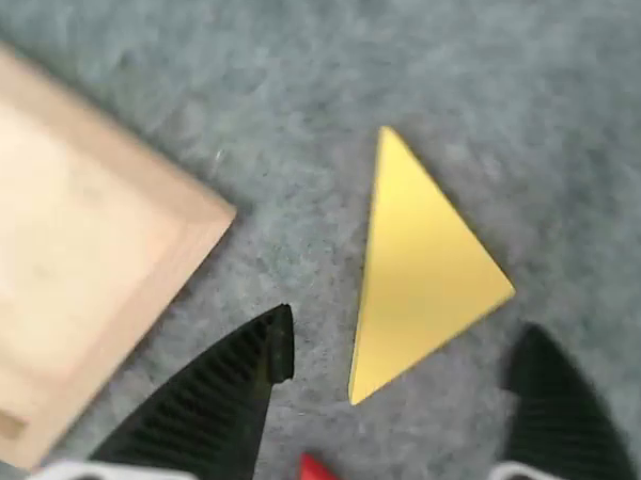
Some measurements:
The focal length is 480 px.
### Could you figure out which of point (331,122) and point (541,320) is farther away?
Farther: point (541,320)

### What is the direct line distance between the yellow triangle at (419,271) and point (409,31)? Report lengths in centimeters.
That's roughly 7.3cm.

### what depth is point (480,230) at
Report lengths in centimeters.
It's about 16.0cm away.

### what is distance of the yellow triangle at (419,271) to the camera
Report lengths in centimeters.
Approximately 15.6cm.

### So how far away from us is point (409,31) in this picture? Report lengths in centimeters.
It's 13.8cm away.

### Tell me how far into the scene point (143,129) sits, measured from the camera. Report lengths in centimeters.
Around 14.1cm.

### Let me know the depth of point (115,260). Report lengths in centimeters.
I'd estimate 15.2cm.

